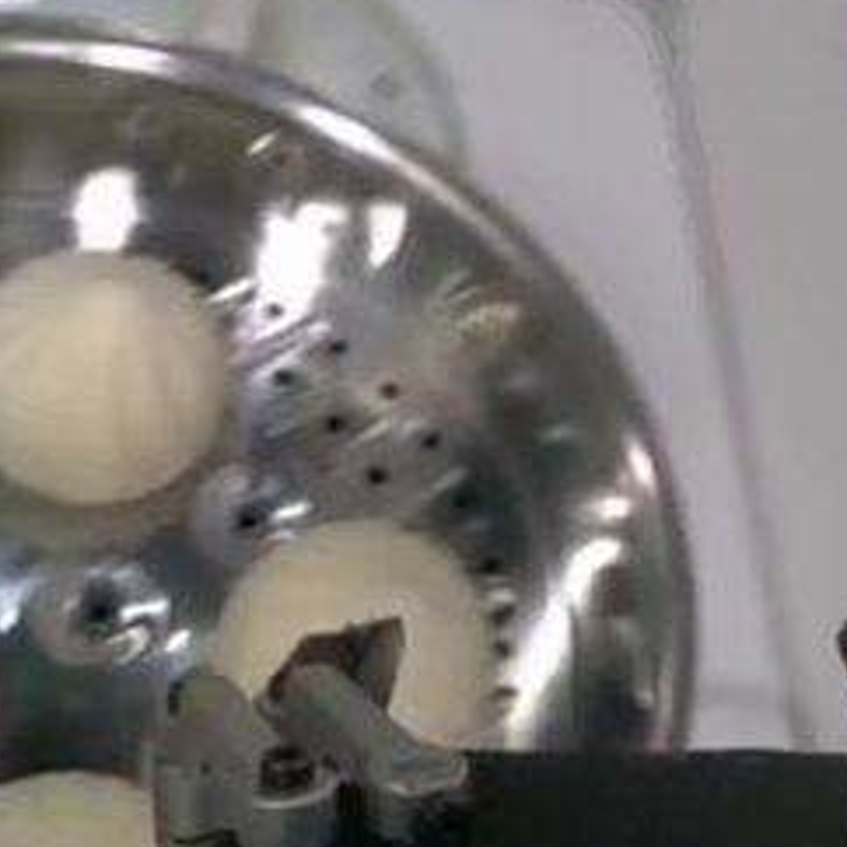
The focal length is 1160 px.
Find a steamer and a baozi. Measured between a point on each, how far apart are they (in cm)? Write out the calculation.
Steamer: pixel (596, 474), depth ≈ 33.9 cm
Baozi: pixel (89, 379), depth ≈ 31.1 cm
Offset in the image plane ≈ 14.0 cm
Depth offset = 33.9 - 31.1 = 2.8 cm
Straight-line distance = √(offset in the image plane² + depth offset²) = √(14.0² + 2.8²) = 14.3 cm
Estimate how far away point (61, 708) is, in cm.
29.8
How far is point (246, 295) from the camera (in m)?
0.386
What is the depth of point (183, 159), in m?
0.373
